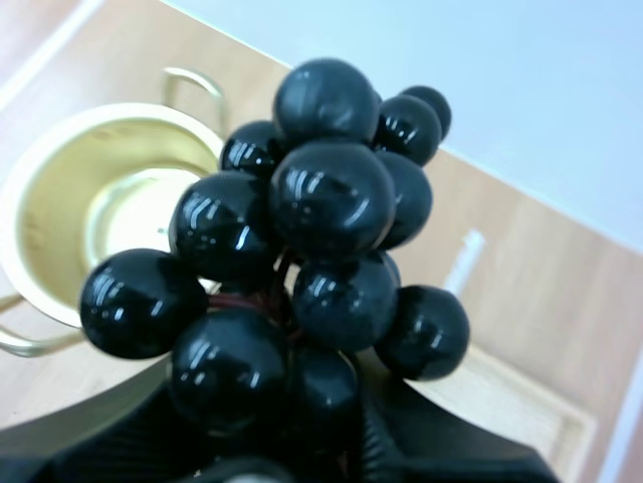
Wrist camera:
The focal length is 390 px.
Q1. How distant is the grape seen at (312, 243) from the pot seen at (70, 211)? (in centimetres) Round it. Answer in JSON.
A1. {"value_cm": 29}

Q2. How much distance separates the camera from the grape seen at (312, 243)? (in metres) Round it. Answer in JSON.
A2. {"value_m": 0.07}

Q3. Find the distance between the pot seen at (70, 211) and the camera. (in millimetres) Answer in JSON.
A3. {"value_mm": 292}

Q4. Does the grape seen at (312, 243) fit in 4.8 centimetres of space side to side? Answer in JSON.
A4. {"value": true}

